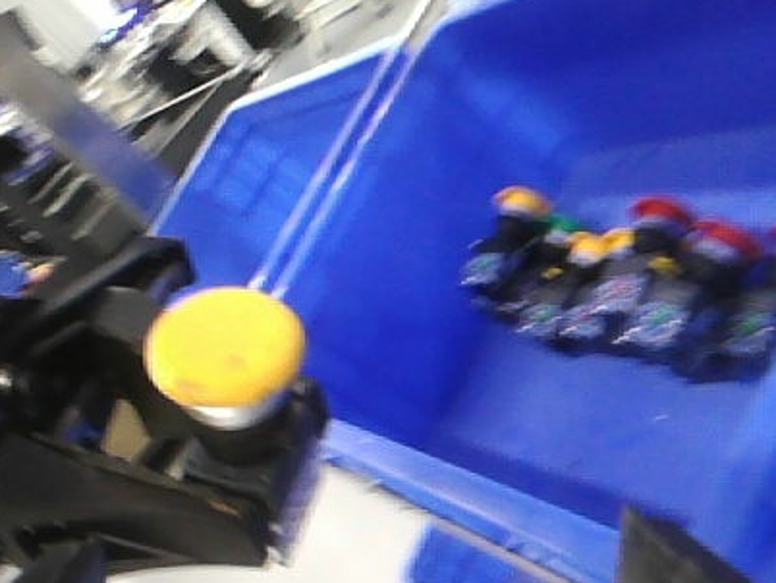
How far is the blue bin located at (x=744, y=56) located from the yellow button located at (x=224, y=346)? 442mm
I need the width of the yellow button located at (x=224, y=346). 38mm
Depth estimate for the blue bin located at (x=744, y=56), please. 547mm
What's the range from the camera to the yellow button located at (x=224, y=346)? 226mm
